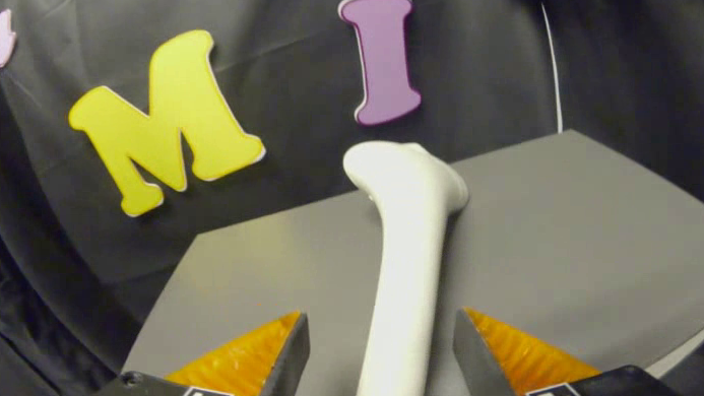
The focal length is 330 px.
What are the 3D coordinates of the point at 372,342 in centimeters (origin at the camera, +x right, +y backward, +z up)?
(0.8, -14.5, -8.1)

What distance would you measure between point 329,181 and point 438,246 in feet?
1.58

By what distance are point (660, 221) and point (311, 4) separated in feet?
1.97

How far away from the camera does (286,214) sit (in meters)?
0.39

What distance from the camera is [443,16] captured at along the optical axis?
19.22 inches

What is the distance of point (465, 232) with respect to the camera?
0.25m

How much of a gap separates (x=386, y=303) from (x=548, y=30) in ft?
2.01

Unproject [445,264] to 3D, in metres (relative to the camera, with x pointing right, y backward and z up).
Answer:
(0.067, -0.227, -0.056)

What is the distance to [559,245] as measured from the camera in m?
0.20

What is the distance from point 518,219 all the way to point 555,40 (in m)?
0.47

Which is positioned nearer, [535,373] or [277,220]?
[535,373]

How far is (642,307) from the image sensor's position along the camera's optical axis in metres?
0.12

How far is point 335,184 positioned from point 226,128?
0.25 metres

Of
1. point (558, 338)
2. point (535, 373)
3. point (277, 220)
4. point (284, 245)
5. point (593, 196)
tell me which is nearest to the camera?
point (535, 373)

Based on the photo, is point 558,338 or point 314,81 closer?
point 558,338

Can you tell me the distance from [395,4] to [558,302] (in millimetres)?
570

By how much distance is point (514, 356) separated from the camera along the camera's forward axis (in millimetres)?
96

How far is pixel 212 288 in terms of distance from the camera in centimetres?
29.1

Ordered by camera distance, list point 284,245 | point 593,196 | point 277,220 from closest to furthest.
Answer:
point 593,196, point 284,245, point 277,220

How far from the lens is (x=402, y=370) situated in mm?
128

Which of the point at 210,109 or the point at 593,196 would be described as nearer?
the point at 593,196

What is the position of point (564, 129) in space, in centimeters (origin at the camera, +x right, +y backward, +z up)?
(42.8, -54.9, 15.9)

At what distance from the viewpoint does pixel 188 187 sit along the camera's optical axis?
599 mm
